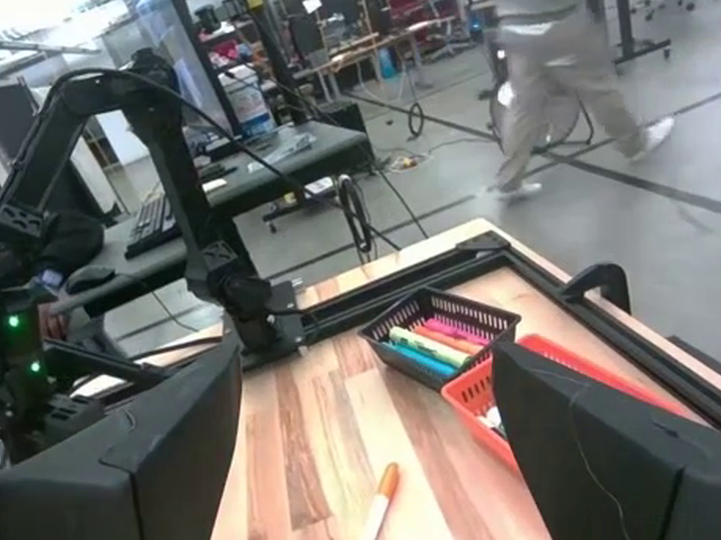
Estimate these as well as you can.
Work out how far the surface at (115, 405) is from the surface at (113, 176).
14.2 feet
Next, the distance between the surface at (695, 223) and the surface at (319, 19).
11.7 feet
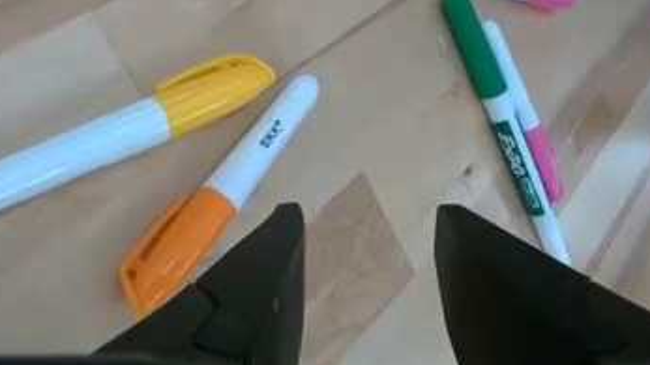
Work out how far the surface at (92, 349) is from the surface at (501, 105).
0.6 feet
Next, the distance between the surface at (645, 255) and the surface at (472, 347).
1.0 feet
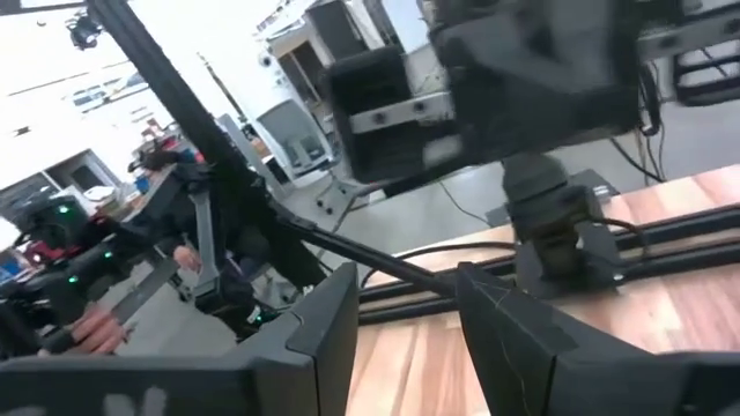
Work out how far the surface at (7, 161) is from the surface at (57, 149).
1.3 feet
Next, the distance between the surface at (424, 287) and the surface at (635, 72).
1.4 feet
